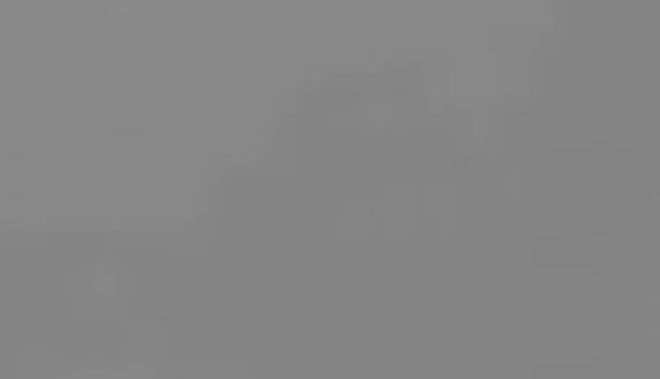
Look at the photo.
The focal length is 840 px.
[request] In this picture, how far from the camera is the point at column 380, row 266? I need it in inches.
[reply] I'd say 16.1in.
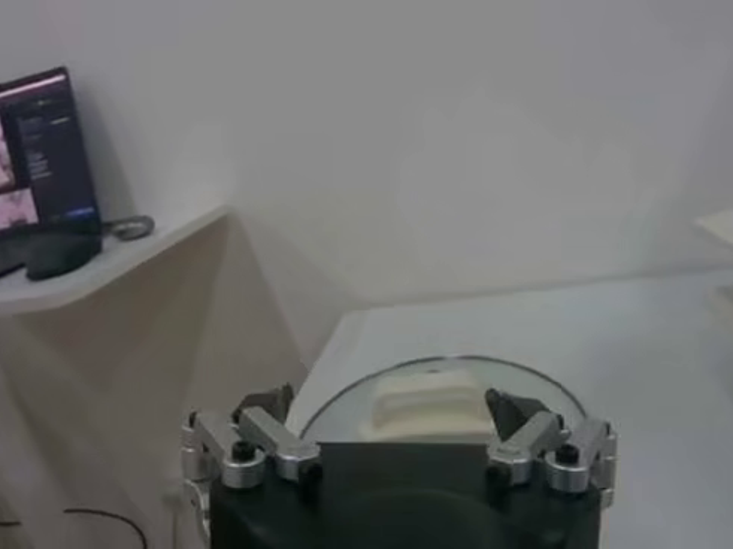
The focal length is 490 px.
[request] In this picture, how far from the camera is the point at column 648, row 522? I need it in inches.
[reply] I'd say 13.3in.
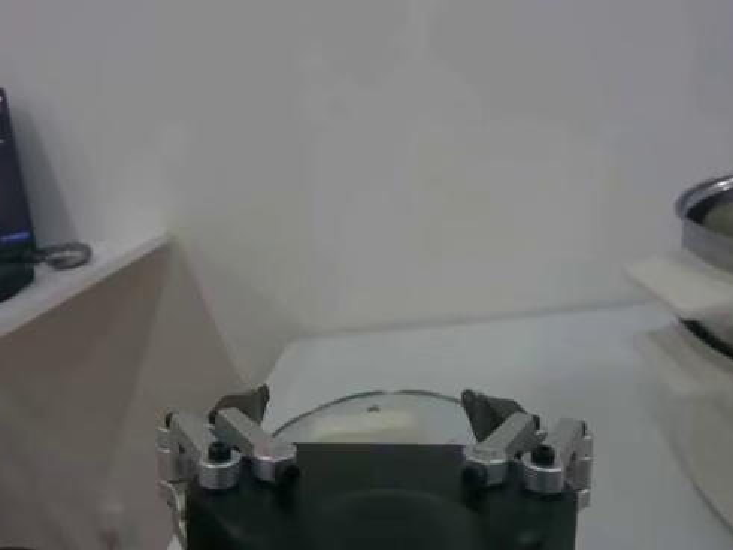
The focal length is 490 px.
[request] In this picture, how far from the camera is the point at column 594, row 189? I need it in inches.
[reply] I'd say 25.5in.
